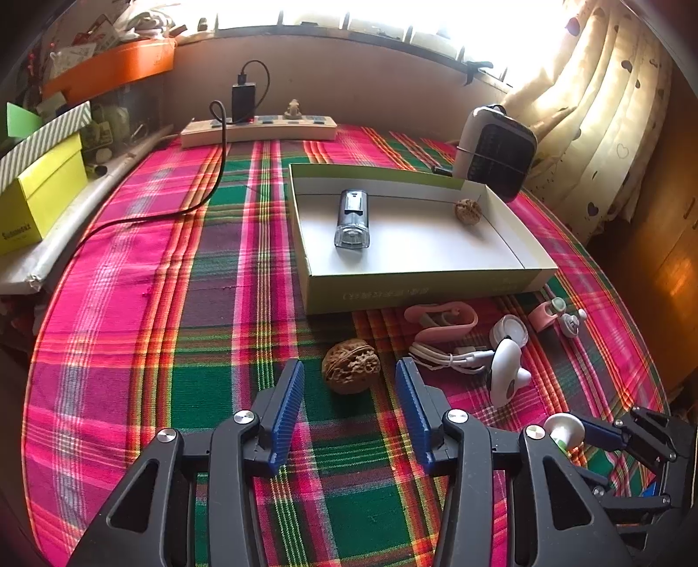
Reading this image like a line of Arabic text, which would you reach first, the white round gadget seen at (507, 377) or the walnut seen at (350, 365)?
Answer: the white round gadget
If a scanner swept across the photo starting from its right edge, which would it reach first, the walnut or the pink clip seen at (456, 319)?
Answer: the pink clip
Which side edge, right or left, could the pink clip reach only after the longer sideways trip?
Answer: left
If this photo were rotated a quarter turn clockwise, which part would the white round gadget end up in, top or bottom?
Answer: bottom
